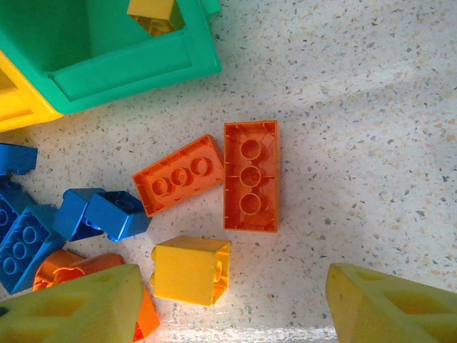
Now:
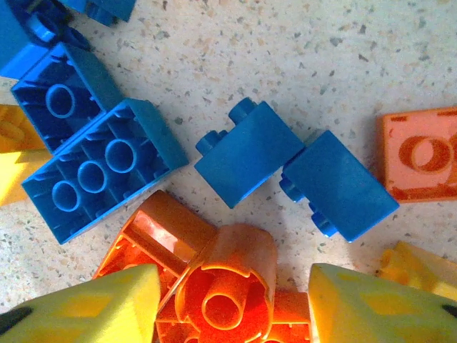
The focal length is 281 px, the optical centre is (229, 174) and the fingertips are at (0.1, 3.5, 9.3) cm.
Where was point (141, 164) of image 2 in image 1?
[42, 237]
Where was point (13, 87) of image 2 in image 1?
out of view
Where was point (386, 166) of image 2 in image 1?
[148, 198]
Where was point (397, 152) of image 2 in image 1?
[151, 190]
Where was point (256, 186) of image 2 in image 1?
[75, 228]
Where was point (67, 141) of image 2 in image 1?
[6, 236]
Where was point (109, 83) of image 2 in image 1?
[28, 201]
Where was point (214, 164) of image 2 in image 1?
[58, 224]
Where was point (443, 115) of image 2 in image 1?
[162, 166]
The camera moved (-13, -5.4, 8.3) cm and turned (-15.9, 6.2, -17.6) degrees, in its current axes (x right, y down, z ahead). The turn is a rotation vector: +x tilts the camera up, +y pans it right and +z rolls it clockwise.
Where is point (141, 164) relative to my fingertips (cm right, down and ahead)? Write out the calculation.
Match in image 1: (42, 237)
Lens distortion: small
Without the rotation = (42, 237) rotated by (15.9, -6.2, 17.6) degrees = (-6, 92)
Parallax in x = -6 − 141 = -147 px
Pixels from centre = -6 − 229 = -235 px
Depth = (focal length × move right − pixels from centre × move ahead) ÷ parallax = (281 × (-13) − (-235) × 8.3) ÷ (-147) = (-3653 − (-1950.5)) ÷ (-147) = -1702.5 ÷ (-147) = 11.6 cm
Right of the camera = (x − centre x) × depth ÷ focal length = (141 − 229) × 11.6 ÷ 281 = -3.6 cm
Down from the camera = (y − centre y) × depth ÷ focal length = (164 − 174) × 11.6 ÷ 281 = -0.4 cm
Offset = (right, down, depth) − fingertips = (-3.6, -0.4, 11.6) − (0.1, 3.5, 9.3) = (-3.7, -3.9, 2.3) cm
Would the fingertips close on that exact spot? no
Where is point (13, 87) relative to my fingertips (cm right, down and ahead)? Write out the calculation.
Match in image 1: out of view, so can't triangulate
Depth ≈ 10.9 cm
Right of the camera = (x − centre x) × depth ÷ focal length = (13 − 229) × 10.9 ÷ 281 = -8.4 cm
Down from the camera = (y − centre y) × depth ÷ focal length = (87 − 174) × 10.9 ÷ 281 = -3.4 cm
Offset = (right, down, depth) − fingertips = (-8.4, -3.4, 10.9) − (0.1, 3.5, 9.3) = (-8.5, -6.9, 1.6) cm
Would the fingertips close on that exact spot? no
